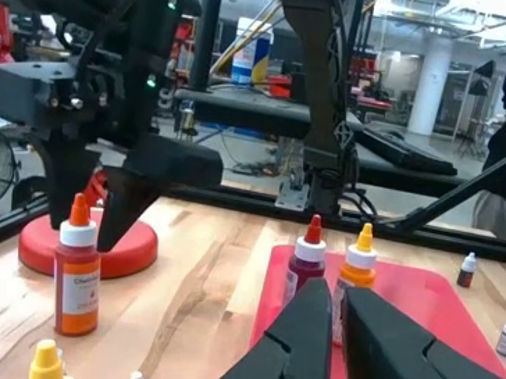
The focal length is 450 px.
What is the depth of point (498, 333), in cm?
51.8
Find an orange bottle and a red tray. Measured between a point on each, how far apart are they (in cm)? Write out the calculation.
Orange bottle: pixel (78, 258), depth ≈ 36.0 cm
Red tray: pixel (414, 288), depth ≈ 52.1 cm
Difference across the image ≈ 31.5 cm
Depth difference = 52.1 − 36.0 = 16.1 cm
Straight-line distance = √(difference across the image² + depth difference²) = √(31.5² + 16.1²) = 35.4 cm
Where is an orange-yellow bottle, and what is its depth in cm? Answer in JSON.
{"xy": [356, 272], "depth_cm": 42.5}
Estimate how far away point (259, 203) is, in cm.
77.2
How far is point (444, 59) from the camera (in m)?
4.19
